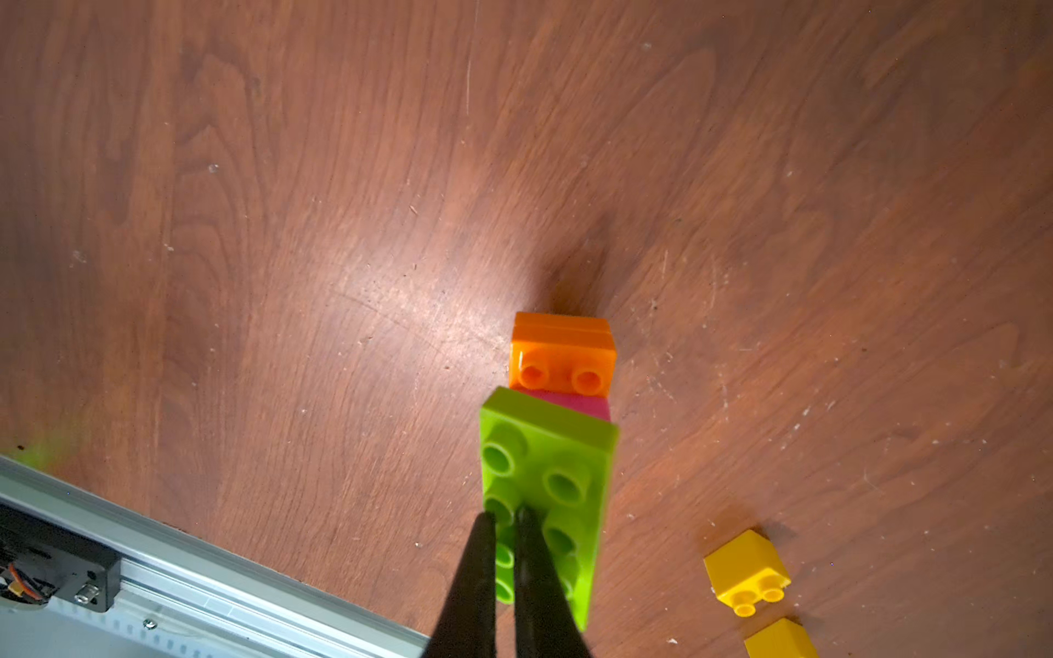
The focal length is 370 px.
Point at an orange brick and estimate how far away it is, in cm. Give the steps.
Position in the image: (565, 352)
Opposite edges: (511, 348), (615, 359)
Span in pixels = √((615 − 511)² + (359 − 348)²) = 105 px
True span ≈ 3.1 cm
Distance from the camera = focal length × true span ÷ span in pixels = 370 × 3.1 ÷ 105 = 10.9 cm
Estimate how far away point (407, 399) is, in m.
0.178
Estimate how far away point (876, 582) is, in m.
0.197
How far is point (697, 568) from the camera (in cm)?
20.8
